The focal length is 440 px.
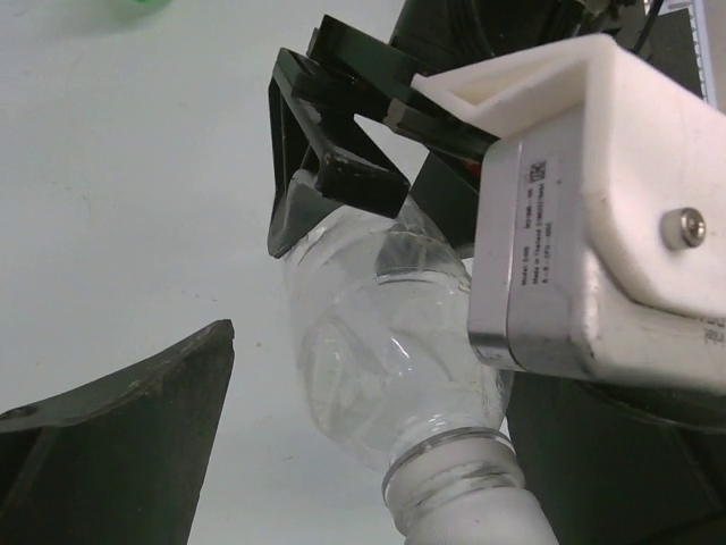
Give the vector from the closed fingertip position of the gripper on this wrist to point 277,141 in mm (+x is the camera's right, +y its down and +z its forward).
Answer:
(-36, -74, 36)

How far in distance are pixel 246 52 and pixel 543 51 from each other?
1.281 ft

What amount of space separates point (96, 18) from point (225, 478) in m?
0.44

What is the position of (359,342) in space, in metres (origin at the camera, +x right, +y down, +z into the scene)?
(-0.002, 0.020, 0.133)

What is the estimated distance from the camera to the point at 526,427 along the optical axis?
0.12 meters

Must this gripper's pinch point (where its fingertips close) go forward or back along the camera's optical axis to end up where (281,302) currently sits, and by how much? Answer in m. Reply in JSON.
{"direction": "forward", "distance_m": 0.245}

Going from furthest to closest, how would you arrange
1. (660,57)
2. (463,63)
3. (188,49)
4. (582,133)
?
(188,49) > (660,57) > (463,63) > (582,133)

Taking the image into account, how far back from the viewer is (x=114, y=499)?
0.08m

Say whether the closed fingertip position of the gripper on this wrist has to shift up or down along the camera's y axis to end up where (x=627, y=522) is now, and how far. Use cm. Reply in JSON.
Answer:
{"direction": "down", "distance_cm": 2.4}

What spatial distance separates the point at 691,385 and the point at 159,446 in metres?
0.10

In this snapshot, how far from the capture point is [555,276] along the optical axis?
0.205 feet

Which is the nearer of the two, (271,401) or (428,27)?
(428,27)

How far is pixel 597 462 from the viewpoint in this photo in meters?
0.08

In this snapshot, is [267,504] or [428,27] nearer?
[428,27]

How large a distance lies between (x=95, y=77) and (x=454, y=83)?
0.44 m

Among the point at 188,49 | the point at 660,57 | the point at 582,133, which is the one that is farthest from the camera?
the point at 188,49

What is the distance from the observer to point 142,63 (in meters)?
0.40

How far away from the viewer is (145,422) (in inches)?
3.50

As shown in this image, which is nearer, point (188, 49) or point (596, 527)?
point (596, 527)

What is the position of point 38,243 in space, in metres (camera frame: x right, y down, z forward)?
(-0.311, -0.030, 0.415)

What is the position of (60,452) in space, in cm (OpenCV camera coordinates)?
(-4.5, 2.6, 6.4)

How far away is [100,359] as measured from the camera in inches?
16.13

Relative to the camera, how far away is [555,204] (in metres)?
0.07

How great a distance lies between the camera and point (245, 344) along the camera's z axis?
39.7 centimetres

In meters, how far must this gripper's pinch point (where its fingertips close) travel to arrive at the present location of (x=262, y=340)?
0.27

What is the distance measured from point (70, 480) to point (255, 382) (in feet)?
1.12

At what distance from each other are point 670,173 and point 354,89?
100 mm
